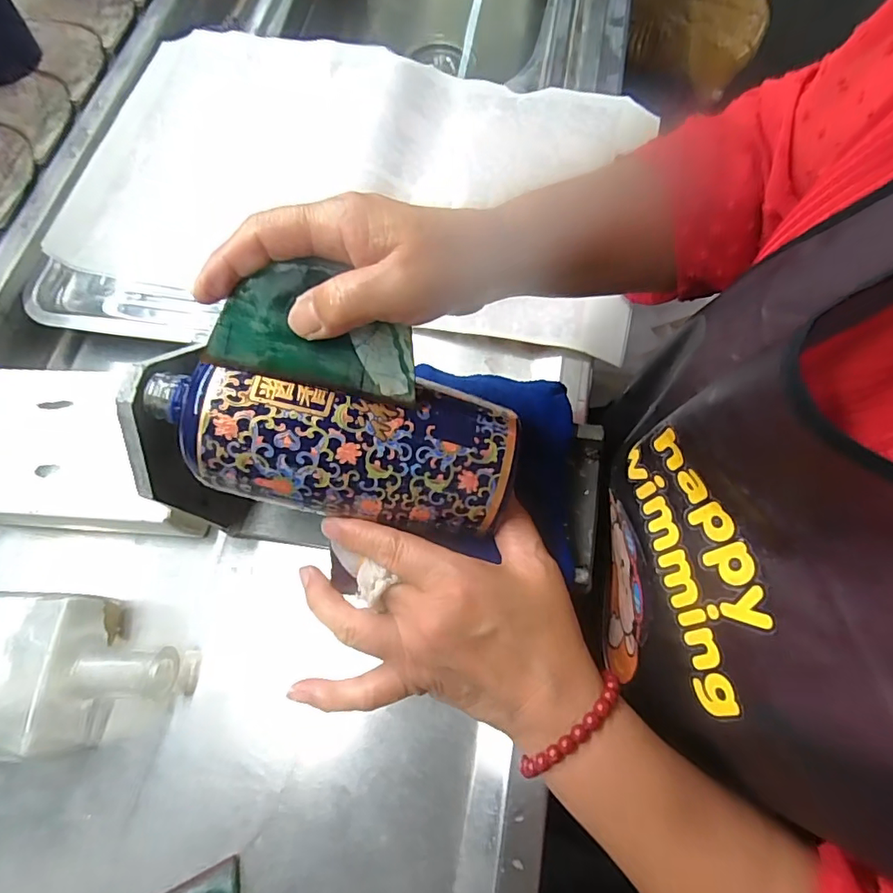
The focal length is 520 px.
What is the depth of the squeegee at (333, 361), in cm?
24.3
